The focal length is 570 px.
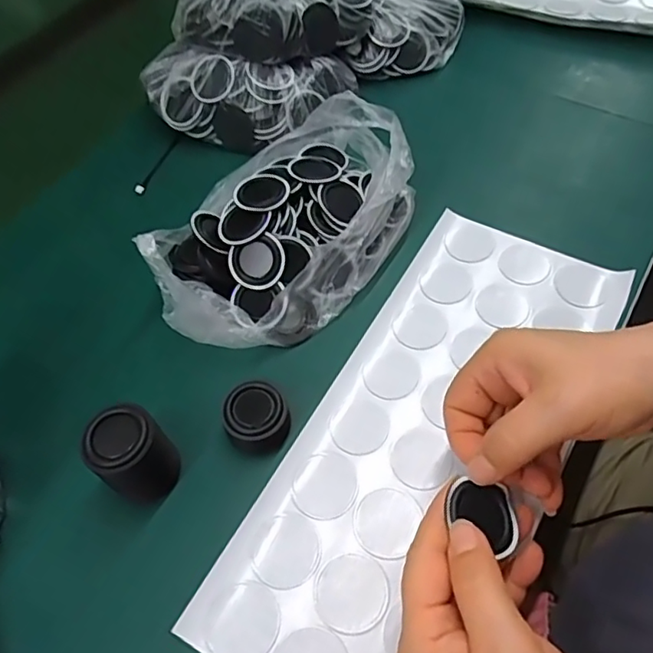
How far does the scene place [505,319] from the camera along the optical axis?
38.3cm

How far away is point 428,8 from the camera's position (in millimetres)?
510

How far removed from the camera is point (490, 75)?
1.694ft

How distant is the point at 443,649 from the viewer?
22.0 cm

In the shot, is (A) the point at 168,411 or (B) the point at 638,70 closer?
(A) the point at 168,411

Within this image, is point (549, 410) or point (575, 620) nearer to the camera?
point (549, 410)

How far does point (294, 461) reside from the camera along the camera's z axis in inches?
13.37

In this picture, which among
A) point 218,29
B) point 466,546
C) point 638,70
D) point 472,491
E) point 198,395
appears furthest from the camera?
point 638,70

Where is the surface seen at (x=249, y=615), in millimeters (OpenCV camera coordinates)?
(-40, 151, 297)

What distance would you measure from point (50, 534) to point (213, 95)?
1.126ft

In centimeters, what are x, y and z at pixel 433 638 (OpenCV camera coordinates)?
(4.2, 12.3, 22.4)

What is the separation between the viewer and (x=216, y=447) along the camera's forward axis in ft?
1.15

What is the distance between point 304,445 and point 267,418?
30mm

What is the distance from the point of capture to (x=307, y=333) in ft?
1.26

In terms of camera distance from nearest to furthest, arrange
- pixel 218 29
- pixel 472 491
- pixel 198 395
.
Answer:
pixel 472 491
pixel 198 395
pixel 218 29

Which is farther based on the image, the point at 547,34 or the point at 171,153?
the point at 547,34

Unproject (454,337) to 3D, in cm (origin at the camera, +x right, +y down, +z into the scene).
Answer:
(8.5, 0.7, 37.9)

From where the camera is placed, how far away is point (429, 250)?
41.4cm

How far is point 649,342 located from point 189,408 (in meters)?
0.26

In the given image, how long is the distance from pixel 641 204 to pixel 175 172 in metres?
0.36

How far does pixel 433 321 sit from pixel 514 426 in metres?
0.14

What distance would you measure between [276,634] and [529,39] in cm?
54.4

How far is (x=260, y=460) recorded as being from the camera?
34.4cm
